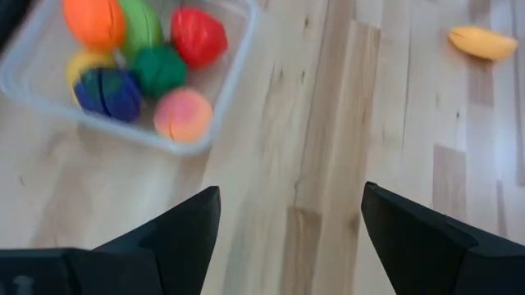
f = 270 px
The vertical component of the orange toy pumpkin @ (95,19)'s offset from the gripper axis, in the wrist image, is 0.083 m up.
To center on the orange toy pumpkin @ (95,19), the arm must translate left.
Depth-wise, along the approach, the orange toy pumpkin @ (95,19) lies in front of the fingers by 0.143 m.
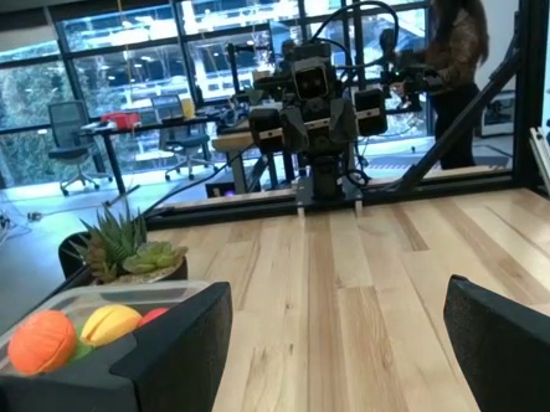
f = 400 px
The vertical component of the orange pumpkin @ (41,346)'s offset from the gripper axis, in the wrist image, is 0.146 m down.
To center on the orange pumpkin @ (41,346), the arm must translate left.
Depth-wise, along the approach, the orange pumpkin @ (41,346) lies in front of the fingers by 0.174 m.
